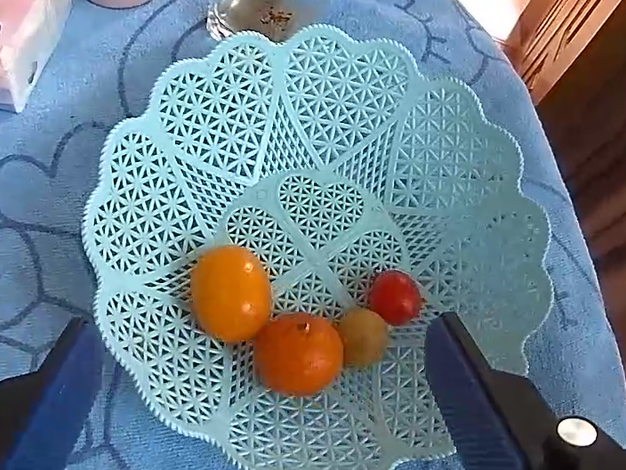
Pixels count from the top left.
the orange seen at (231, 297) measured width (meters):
0.036
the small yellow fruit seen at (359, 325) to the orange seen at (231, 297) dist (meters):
0.062
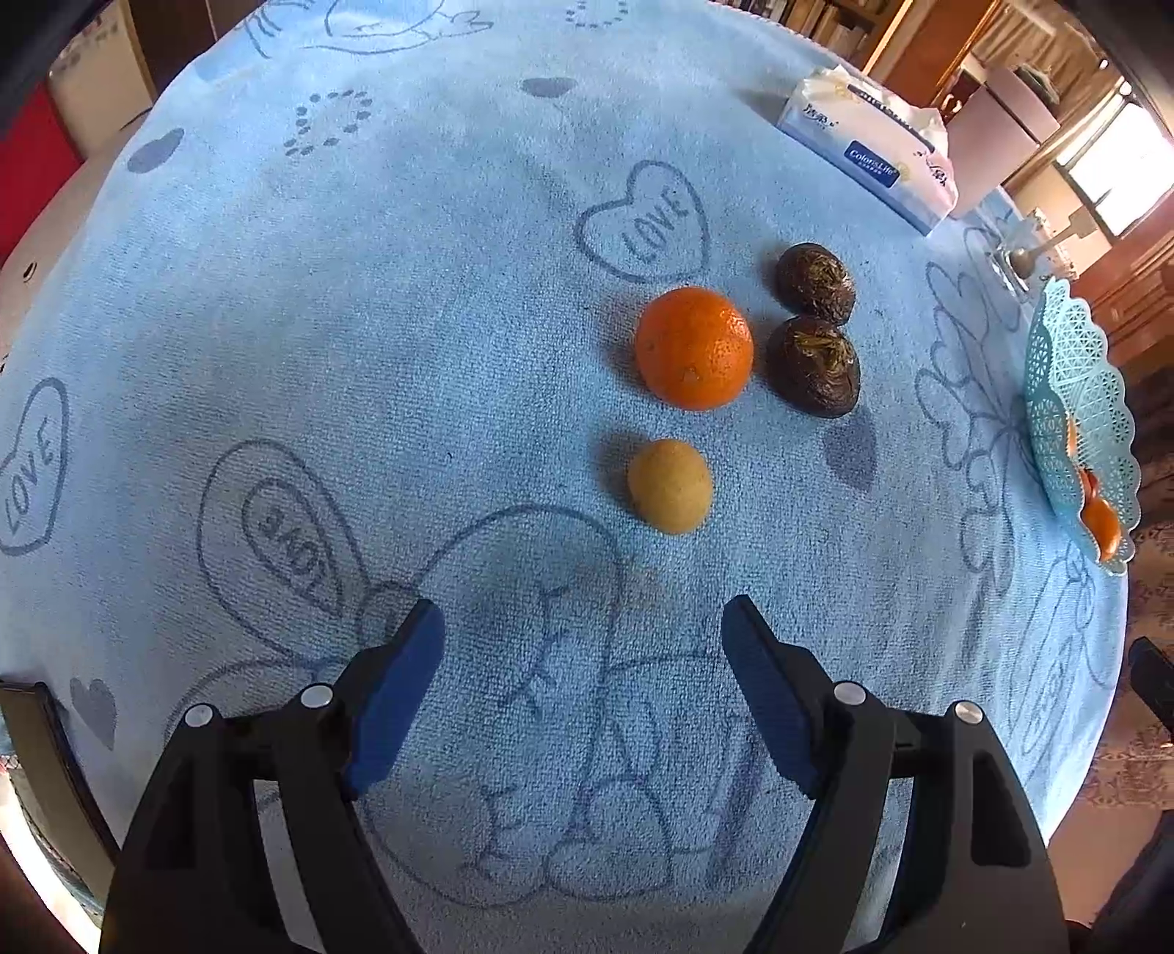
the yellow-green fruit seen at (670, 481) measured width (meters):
0.024
